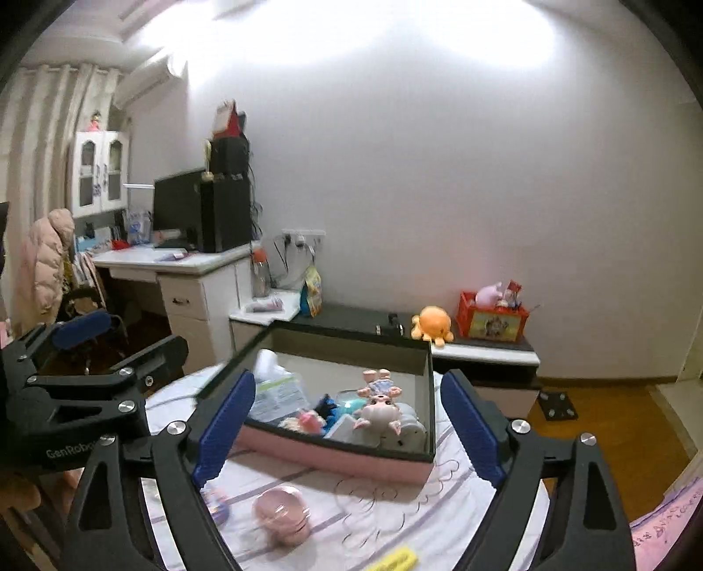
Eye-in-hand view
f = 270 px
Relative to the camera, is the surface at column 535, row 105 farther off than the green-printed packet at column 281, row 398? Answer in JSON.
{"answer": true}
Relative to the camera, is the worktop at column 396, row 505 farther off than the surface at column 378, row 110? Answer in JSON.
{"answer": false}
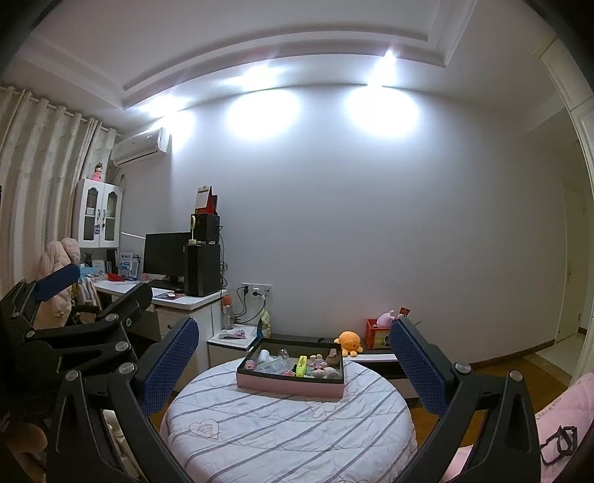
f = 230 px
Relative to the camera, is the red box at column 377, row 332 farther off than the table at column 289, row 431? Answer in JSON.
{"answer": true}
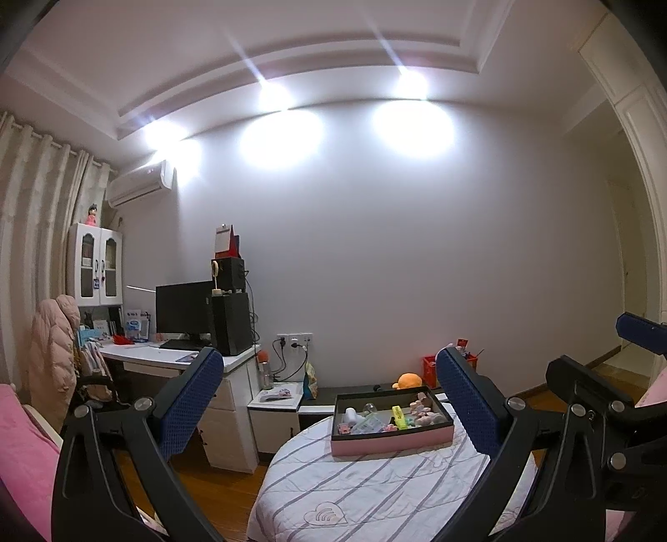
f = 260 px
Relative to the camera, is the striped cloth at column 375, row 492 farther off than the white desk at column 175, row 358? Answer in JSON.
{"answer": false}
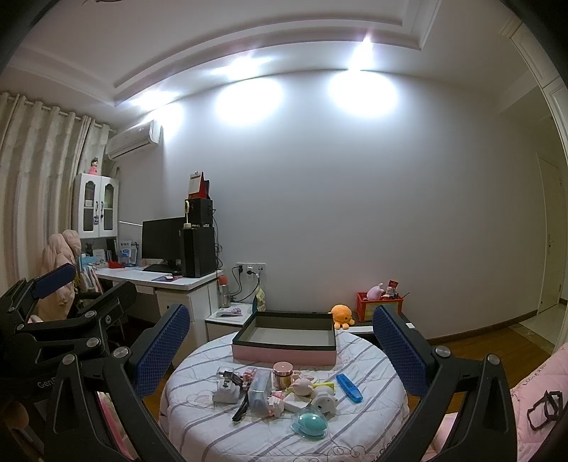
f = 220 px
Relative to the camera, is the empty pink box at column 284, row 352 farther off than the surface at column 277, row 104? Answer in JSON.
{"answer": false}
